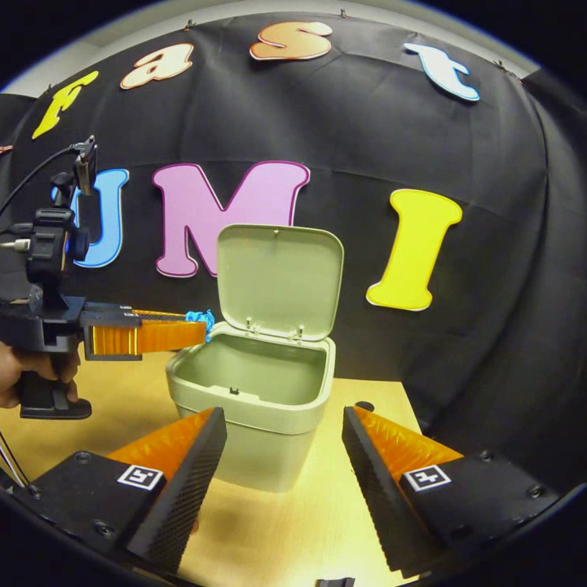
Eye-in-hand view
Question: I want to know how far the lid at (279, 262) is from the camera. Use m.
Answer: Roughly 0.370m

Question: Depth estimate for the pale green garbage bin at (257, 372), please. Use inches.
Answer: Roughly 18.7in

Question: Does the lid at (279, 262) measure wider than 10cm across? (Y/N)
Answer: Y

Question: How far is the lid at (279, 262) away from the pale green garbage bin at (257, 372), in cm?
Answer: Roughly 24.3cm

